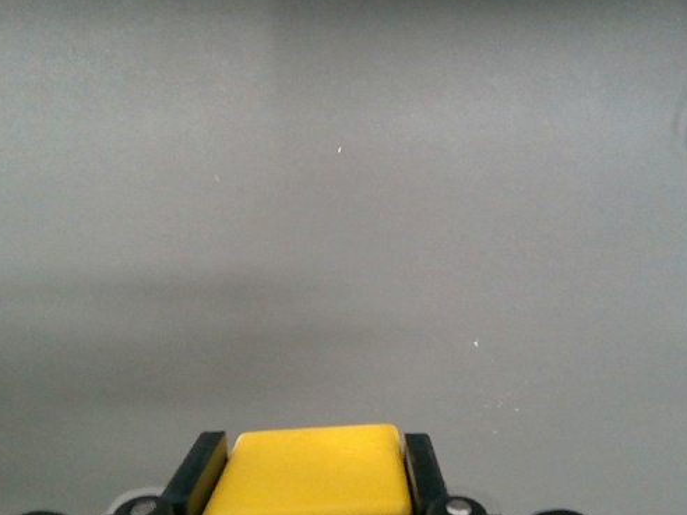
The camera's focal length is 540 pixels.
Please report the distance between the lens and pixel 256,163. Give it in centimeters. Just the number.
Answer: 51.9
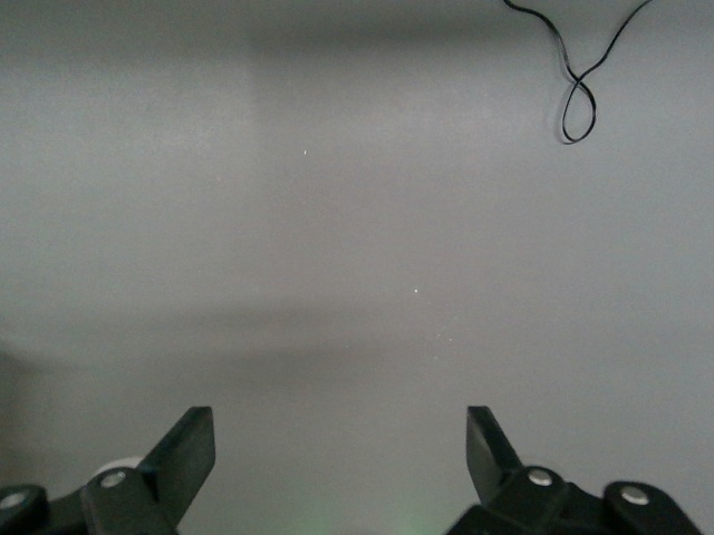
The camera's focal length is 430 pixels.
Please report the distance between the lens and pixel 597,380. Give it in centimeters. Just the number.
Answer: 61.1
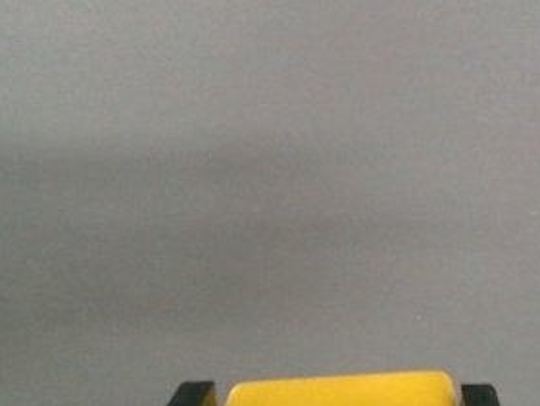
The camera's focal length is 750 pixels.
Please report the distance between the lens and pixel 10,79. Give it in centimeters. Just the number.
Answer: 56.4
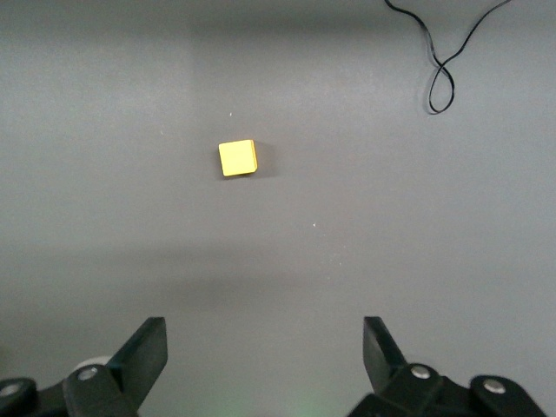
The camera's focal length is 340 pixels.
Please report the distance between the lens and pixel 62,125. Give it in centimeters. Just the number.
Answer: 56.3
